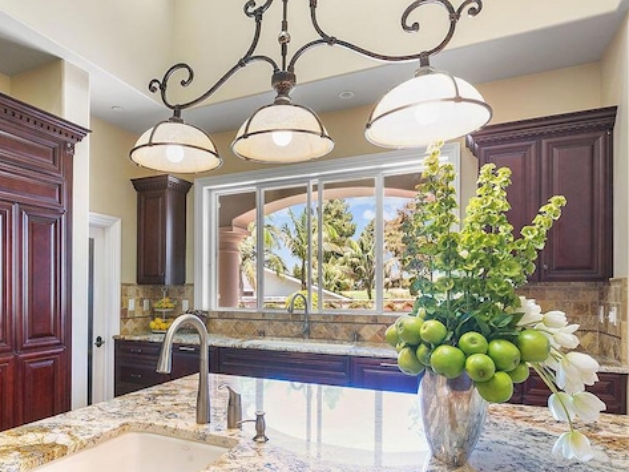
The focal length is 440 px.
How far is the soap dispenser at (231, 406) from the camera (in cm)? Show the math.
Edge pixels: (229, 385), (235, 429)
Real size ~ 14.4 cm
Apparent size = sqrt((235 - 229)**2 + (429 - 385)**2) = 44 px
Depth = focal length * real size / apparent size = 440 * 14.4 / 44 = 144.0 cm
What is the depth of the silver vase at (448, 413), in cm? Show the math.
Edge pixels: (457, 377), (457, 467)
Real size ~ 22.5 cm
Apparent size = 467 - 377 = 90 px
Depth = focal length * real size / apparent size = 440 * 22.5 / 90 = 110.0 cm
